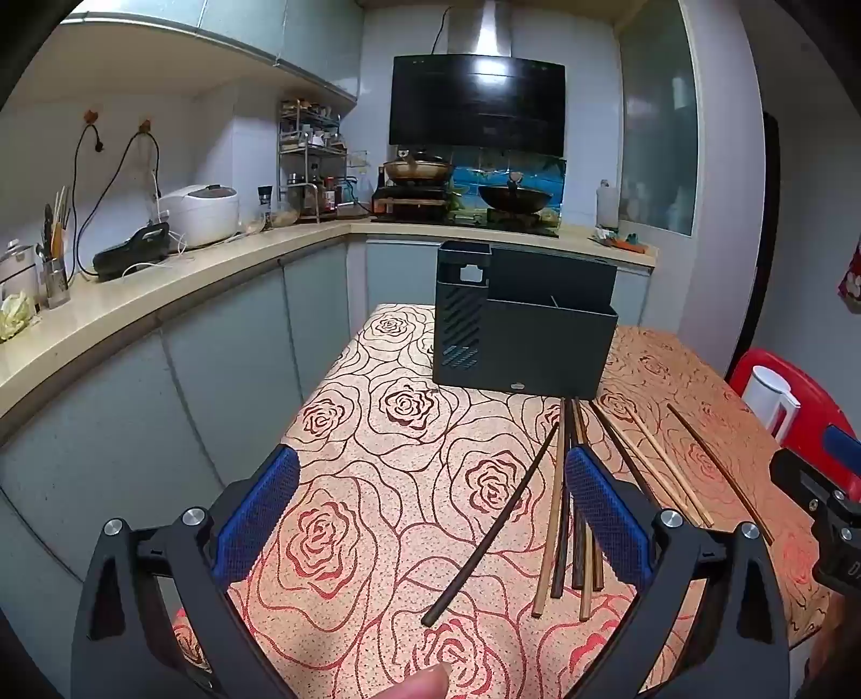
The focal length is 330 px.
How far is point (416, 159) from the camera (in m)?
1.223
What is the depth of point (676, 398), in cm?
38.1
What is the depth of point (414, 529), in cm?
22.3
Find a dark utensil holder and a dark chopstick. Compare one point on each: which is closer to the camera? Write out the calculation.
Dark utensil holder: pixel (521, 321), depth ≈ 35.0 cm
Dark chopstick: pixel (450, 593), depth ≈ 17.6 cm
Depths: 17.6 < 35.0
Closer to the camera: dark chopstick
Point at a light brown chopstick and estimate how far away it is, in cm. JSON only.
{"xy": [679, 418], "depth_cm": 33.8}
